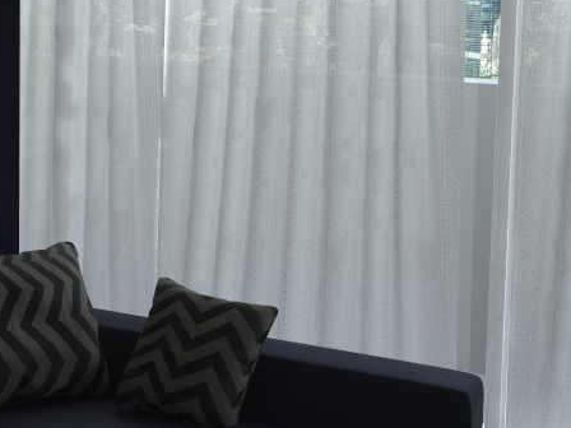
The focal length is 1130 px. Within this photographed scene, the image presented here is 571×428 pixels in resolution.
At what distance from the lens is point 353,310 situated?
4.03 m

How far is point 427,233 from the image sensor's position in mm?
3879

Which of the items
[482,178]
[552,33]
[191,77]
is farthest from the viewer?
[191,77]

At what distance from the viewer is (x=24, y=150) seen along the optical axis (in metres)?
4.38

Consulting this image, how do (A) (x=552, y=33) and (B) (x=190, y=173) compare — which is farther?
(B) (x=190, y=173)

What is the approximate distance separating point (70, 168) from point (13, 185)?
245mm

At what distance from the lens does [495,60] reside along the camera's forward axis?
3787mm

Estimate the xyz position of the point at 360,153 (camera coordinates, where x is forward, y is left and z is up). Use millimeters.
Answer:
(3929, -256, 210)

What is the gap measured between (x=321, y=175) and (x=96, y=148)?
911mm

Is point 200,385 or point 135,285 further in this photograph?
point 135,285

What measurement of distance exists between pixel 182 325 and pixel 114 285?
960 millimetres

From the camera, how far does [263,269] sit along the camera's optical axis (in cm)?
410

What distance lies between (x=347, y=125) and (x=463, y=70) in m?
0.45

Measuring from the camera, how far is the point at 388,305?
3978 mm

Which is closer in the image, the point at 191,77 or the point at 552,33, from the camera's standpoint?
the point at 552,33

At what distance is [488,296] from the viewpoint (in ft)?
12.9

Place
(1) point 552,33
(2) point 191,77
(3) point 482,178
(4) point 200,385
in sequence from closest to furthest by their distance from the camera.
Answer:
(4) point 200,385 < (1) point 552,33 < (3) point 482,178 < (2) point 191,77

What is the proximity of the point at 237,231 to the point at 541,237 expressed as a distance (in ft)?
3.54

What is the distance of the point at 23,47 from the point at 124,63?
1.54ft

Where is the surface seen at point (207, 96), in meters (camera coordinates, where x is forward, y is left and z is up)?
(4.03, 0.28, 0.42)

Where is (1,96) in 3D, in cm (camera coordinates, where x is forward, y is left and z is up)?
(433, 111, 45)

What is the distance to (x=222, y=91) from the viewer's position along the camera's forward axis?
4.08 meters

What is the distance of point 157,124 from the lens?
416cm
